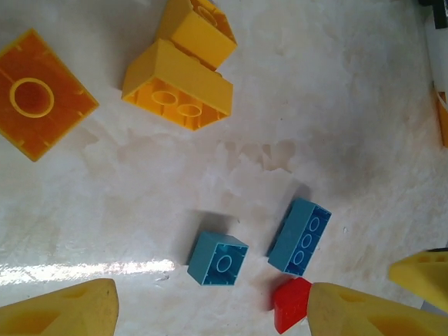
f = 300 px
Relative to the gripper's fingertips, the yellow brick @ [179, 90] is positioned 0.6 inches to the left, 2.0 inches up and 3.0 inches forward.
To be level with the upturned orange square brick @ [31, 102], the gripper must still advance 1.5 inches.
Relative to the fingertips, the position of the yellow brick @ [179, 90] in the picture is higher.
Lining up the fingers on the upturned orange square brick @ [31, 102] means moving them 2.5 inches to the left and 2.0 inches up.
